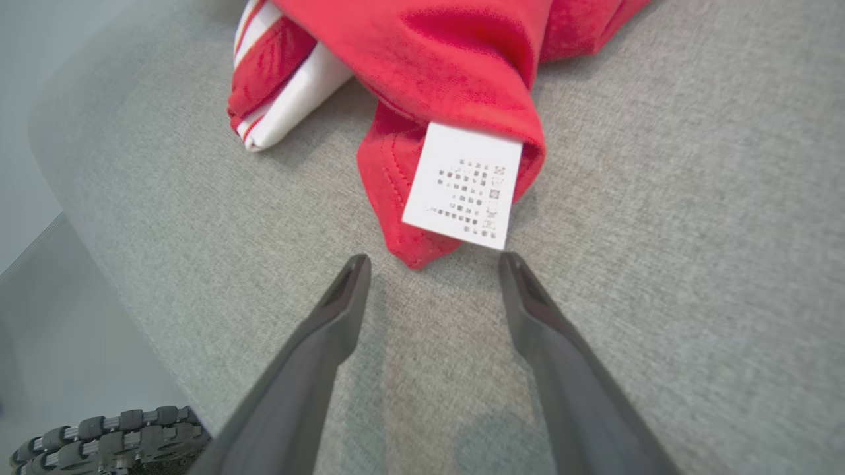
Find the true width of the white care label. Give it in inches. roughly 1.1 inches
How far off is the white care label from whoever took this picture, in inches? Depth: 3.4 inches.
